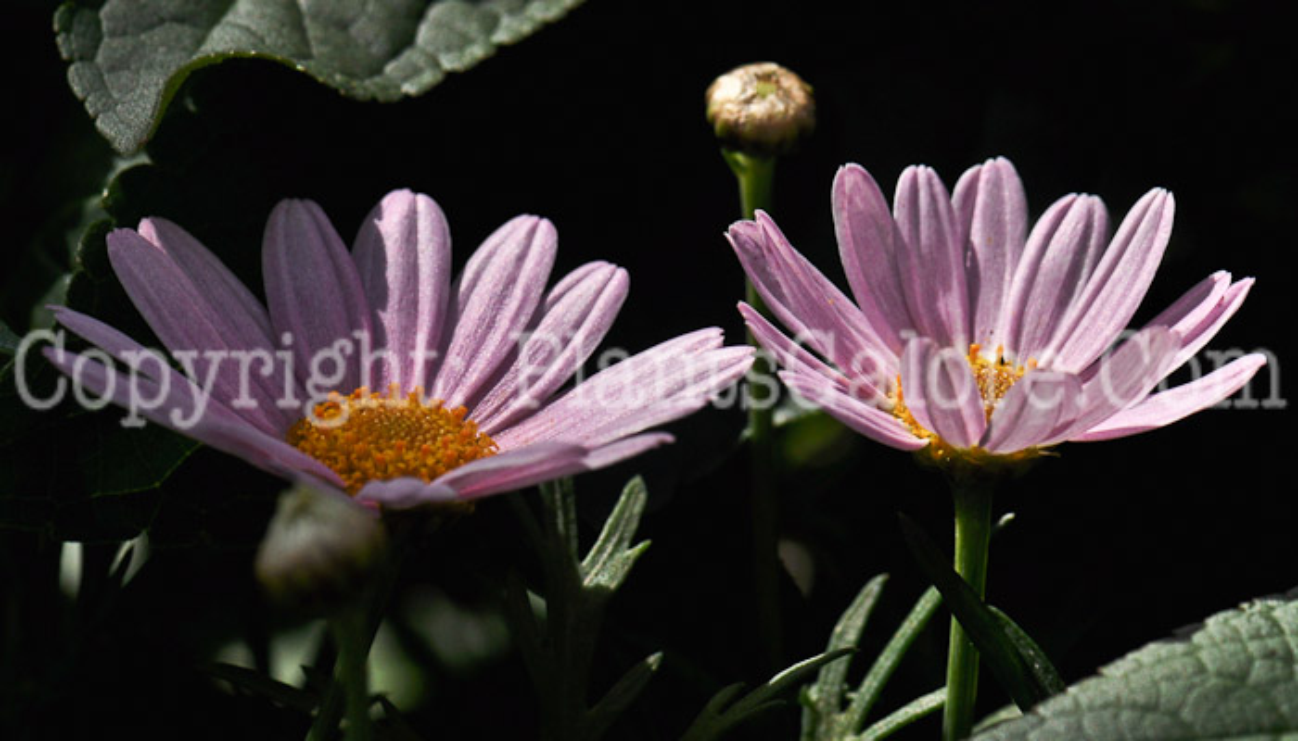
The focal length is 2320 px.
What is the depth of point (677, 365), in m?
0.17
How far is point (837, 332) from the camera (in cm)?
18.5
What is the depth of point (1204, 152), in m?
0.23
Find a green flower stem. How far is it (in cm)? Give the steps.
Pixel: (763, 425)
Endpoints: (748, 154), (770, 669)
Apparent span = sqrt((770 - 748)**2 + (669 - 154)**2) = 515 px
Real span ~ 4.3 cm
Distance = focal length * real span / apparent span = 2320 * 4.3 / 515 = 19.4 cm
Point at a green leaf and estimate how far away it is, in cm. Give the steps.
Pixel: (981, 625)
Endpoints: (900, 515), (1043, 699)
Apparent span = sqrt((1043 - 900)**2 + (699 - 515)**2) = 233 px
Real span ~ 1.7 cm
Distance = focal length * real span / apparent span = 2320 * 1.7 / 233 = 16.9 cm
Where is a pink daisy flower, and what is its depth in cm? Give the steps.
Pixel: (392, 352)
Endpoints: (63, 325), (725, 386)
Apparent span = sqrt((725 - 63)**2 + (386 - 325)**2) = 665 px
Real span ~ 5.3 cm
Distance = focal length * real span / apparent span = 2320 * 5.3 / 665 = 18.5 cm
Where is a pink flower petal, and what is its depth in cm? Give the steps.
Pixel: (190, 415)
Endpoints: (45, 352), (338, 482)
Apparent span = sqrt((338 - 45)**2 + (482 - 352)**2) = 321 px
Real span ~ 2.1 cm
Distance = focal length * real span / apparent span = 2320 * 2.1 / 321 = 15.2 cm
